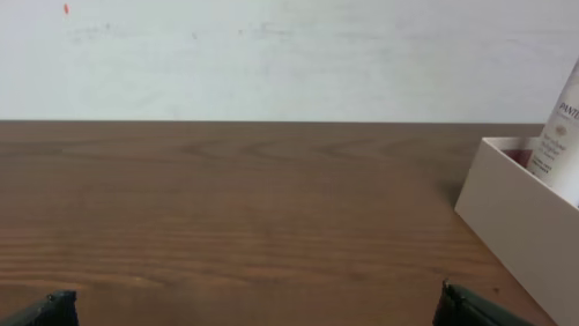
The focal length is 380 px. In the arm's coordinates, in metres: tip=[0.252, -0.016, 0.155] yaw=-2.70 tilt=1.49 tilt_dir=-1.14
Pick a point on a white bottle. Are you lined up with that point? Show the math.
White bottle: pixel (574, 146)
Spot straight below the gripper: below the picture
Error right in the picture ~ 0.268 m
Error up in the picture ~ 0.206 m
Picture right, in the arm's axes = (cos(yaw), sin(yaw)) = (cos(-2.70), sin(-2.70)) = (-0.904, -0.427)
Picture up, in the arm's axes = (-sin(yaw), cos(yaw)) = (0.427, -0.904)
Move = error right * picture right + error up * picture up = 0.268 * (-0.904, -0.427) + 0.206 * (0.427, -0.904) = (-0.154, -0.301) m
Goal = tip + move = (0.252, -0.016) + (-0.154, -0.301) = (0.098, -0.317) m
Length of the move = sqrt((-0.154)**2 + (-0.301)**2) = 0.338 m
Lined up (within 0.02 m)? 0.338 >= 0.02, so no
